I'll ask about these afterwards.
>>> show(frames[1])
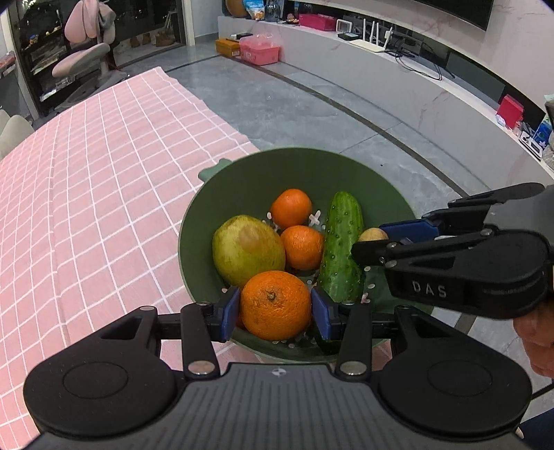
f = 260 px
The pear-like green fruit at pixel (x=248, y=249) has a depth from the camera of 20 cm.
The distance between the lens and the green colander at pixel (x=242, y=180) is 24 cm.
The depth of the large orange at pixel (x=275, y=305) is 14 cm.
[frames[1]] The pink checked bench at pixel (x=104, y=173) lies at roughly 34 cm from the camera.
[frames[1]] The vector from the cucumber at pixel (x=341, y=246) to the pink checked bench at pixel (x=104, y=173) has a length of 38 cm.
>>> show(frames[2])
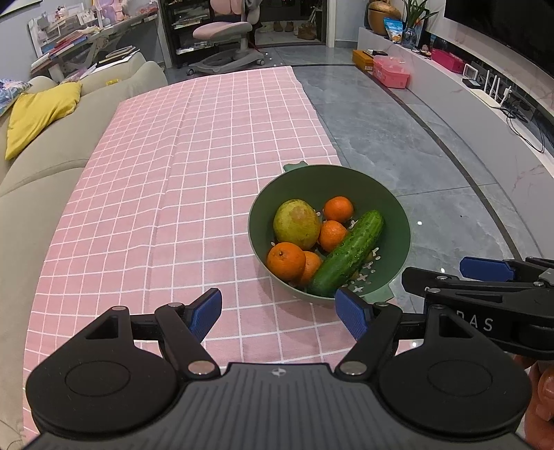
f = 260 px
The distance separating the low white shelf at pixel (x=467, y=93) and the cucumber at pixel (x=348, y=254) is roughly 152 cm.
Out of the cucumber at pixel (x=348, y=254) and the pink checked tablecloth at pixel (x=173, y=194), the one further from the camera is the pink checked tablecloth.
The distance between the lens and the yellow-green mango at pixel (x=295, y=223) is 33 cm.
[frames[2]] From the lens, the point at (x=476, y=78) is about 109 cm away.
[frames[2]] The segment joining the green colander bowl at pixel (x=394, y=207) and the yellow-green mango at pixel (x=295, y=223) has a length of 14 cm.
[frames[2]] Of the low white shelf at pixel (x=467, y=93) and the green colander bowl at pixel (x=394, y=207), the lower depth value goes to the green colander bowl.
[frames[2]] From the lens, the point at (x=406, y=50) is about 145 cm away.
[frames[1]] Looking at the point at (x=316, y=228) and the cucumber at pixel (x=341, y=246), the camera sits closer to the cucumber at pixel (x=341, y=246).
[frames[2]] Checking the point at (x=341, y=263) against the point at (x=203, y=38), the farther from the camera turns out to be the point at (x=203, y=38).
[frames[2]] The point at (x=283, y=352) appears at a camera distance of 29 cm.
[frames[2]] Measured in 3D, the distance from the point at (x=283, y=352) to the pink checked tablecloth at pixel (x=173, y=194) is 33 cm.
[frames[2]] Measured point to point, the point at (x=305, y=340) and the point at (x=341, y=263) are 11 cm apart.
